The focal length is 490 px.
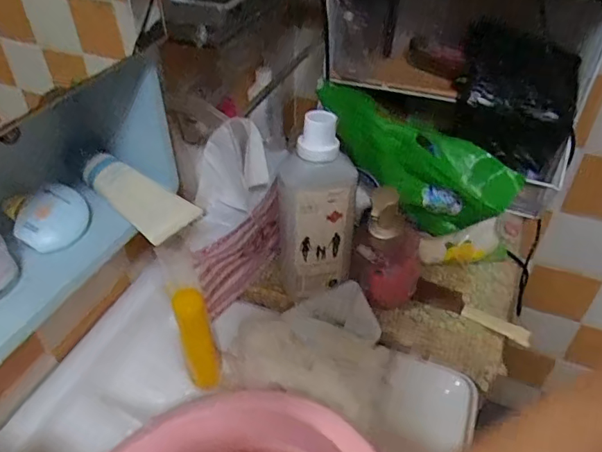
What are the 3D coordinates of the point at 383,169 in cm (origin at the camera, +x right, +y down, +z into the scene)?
(10.8, -7.4, 64.5)

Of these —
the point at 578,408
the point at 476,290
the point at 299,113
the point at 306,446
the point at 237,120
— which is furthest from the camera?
the point at 299,113

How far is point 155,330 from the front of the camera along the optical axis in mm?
720

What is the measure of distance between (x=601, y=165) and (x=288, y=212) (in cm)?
78.2

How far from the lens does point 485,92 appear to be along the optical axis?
785 millimetres

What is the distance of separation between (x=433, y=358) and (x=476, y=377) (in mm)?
59

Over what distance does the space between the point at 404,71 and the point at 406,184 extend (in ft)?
1.292

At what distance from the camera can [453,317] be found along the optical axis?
69.7 cm

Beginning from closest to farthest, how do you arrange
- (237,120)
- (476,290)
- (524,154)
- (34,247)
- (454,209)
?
(34,247), (237,120), (454,209), (476,290), (524,154)

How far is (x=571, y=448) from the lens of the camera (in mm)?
302

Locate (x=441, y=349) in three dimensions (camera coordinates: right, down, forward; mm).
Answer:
(191, 168, 668)

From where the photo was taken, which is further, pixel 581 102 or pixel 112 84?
pixel 581 102

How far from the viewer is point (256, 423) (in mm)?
509

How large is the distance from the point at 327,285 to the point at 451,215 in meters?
0.192

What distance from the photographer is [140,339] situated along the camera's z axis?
0.709m

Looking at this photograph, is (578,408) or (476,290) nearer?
(578,408)

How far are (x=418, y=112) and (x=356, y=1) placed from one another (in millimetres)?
221

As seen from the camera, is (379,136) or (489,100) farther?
(489,100)

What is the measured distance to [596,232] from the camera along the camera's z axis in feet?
3.748

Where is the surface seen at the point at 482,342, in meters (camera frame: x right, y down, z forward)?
(0.247, 0.158, 0.669)

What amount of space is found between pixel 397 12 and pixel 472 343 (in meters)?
0.544

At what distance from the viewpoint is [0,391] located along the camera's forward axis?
53.6 centimetres

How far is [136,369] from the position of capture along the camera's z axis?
2.303 ft
